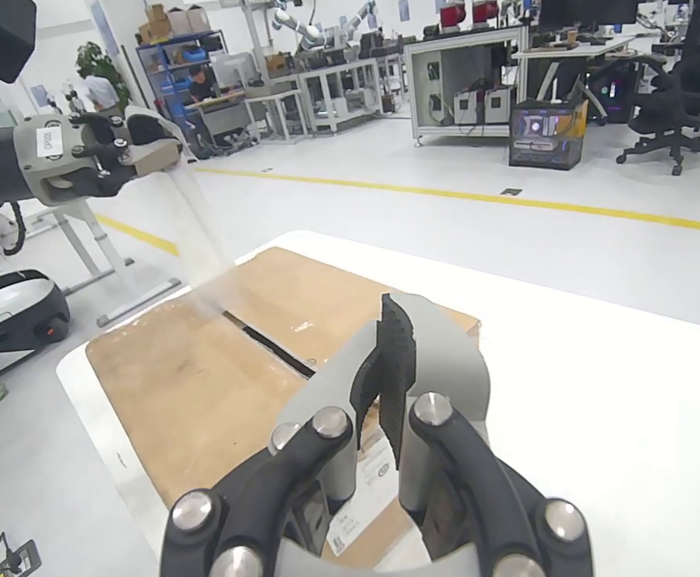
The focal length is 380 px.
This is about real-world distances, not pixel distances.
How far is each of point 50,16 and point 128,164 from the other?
7917 millimetres

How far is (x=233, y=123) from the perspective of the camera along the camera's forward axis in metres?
5.511

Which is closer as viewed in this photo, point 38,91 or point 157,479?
point 157,479

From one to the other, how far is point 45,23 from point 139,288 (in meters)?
6.143

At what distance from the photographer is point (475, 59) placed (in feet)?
11.750

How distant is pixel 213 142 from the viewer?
17.513 feet

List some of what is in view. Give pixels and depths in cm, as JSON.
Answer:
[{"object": "tape strip", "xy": [194, 217], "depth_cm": 36.2}]

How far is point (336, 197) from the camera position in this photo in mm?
3052

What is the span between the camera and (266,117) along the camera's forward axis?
5566 mm

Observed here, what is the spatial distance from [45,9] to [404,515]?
8254mm

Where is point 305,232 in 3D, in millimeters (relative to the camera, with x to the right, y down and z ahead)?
(-120, -128, 952)

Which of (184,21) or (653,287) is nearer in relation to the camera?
(653,287)

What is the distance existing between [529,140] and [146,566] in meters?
3.225

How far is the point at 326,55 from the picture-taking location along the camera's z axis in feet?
17.038

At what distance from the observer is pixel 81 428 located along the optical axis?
1.433 meters

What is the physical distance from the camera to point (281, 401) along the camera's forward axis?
258 millimetres

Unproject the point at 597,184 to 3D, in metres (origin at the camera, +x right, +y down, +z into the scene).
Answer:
(1.598, -0.685, 2.363)

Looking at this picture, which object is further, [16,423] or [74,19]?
[74,19]
